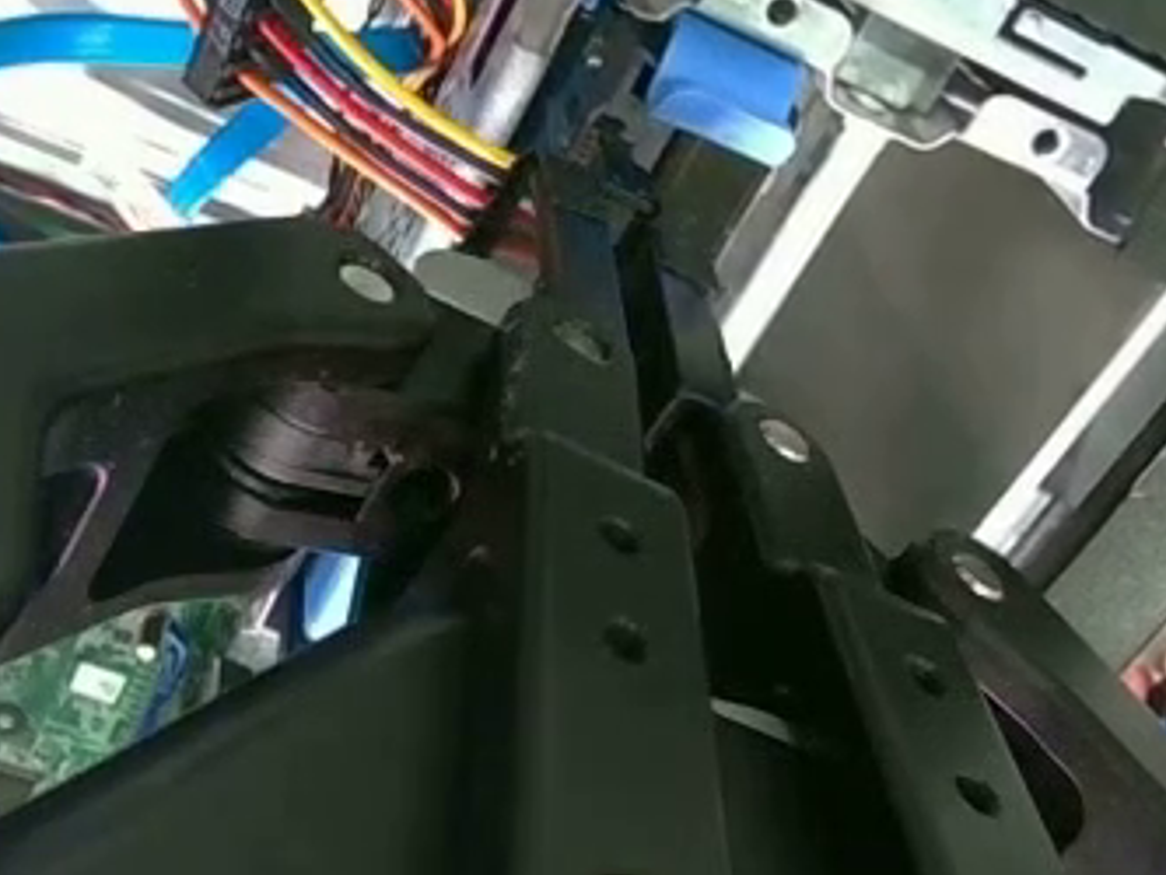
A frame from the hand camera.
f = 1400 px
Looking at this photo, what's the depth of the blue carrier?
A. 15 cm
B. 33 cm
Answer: A
